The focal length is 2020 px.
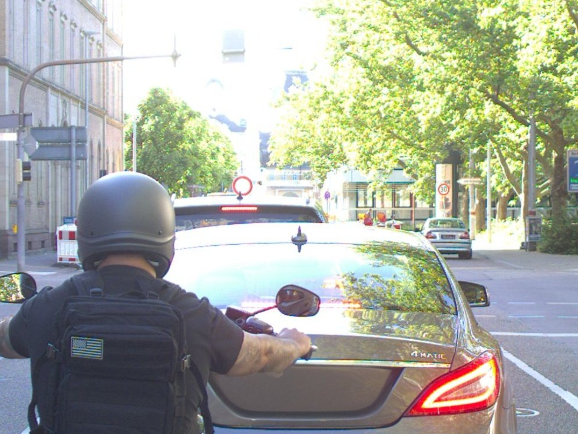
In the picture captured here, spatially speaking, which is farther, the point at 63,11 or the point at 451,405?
the point at 63,11

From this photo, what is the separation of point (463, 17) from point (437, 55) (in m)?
2.19

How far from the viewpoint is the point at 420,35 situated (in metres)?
76.2

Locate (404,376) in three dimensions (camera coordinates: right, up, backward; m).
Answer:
(0.46, -0.63, -8.04)

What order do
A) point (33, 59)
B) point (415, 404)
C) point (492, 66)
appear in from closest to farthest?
point (415, 404), point (33, 59), point (492, 66)

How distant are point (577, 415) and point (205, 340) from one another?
33.5 feet

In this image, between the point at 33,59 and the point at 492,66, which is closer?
the point at 33,59

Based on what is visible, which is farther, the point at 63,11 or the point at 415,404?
the point at 63,11

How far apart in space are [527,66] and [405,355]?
62.5 meters

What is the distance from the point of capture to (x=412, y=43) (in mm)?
79780

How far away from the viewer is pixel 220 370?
16.8 ft

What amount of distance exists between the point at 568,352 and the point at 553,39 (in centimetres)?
3715

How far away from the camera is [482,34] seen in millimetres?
70414

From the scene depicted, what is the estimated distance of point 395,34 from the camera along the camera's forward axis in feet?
252

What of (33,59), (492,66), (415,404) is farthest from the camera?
(492,66)

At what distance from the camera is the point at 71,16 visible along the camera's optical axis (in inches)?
2888

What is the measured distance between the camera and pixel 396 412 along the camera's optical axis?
7942 millimetres

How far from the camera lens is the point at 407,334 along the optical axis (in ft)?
26.6

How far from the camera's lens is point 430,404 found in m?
7.94

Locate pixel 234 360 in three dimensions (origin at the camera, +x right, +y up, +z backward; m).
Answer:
(-0.14, -0.36, -5.17)

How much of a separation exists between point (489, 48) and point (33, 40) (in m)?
16.4

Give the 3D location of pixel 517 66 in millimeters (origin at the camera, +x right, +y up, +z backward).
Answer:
(7917, 5182, -69931)

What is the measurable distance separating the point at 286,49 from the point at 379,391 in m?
44.1
